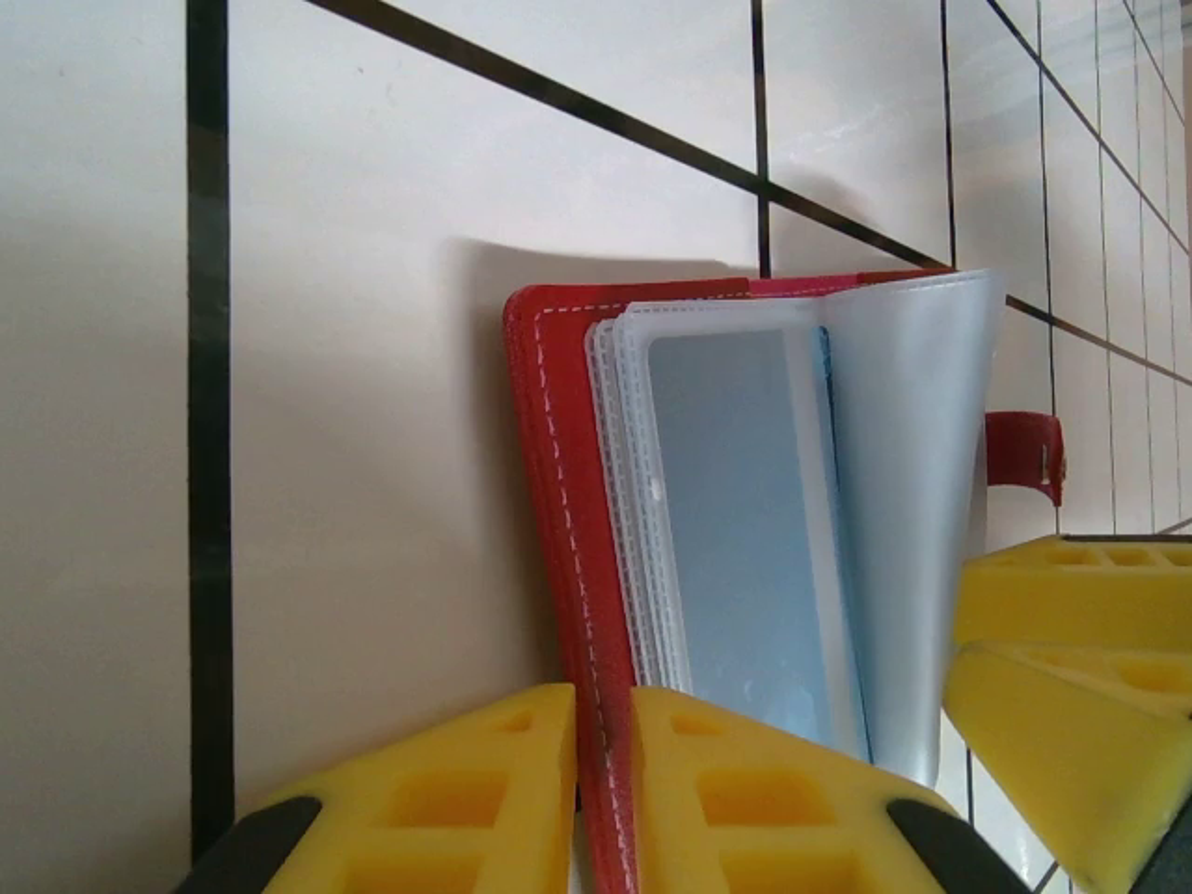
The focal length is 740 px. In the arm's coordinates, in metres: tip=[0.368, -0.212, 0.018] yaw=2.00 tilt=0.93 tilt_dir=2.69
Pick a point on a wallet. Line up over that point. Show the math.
Wallet: pixel (555, 468)
Where the gripper would land: (597, 717)
Offset right in the image ≈ -0.007 m
Offset up in the image ≈ 0.032 m
Image right, in the arm's axes = (cos(yaw), sin(yaw)) = (cos(2.00), sin(2.00)) = (-0.416, 0.909)
Image up, in the arm's axes = (-sin(yaw), cos(yaw)) = (-0.909, -0.416)
Move = offset right × image right + offset up × image up = -0.007 × (-0.416, 0.909) + 0.032 × (-0.909, -0.416) = (-0.026, -0.020) m
New position = tip + move = (0.368, -0.212) + (-0.026, -0.020) = (0.342, -0.232) m
Distance to move = √((-0.026)² + (-0.020)²) = 0.033 m
Already lined up (within 0.02 m)? 0.033 ≥ 0.02, so no
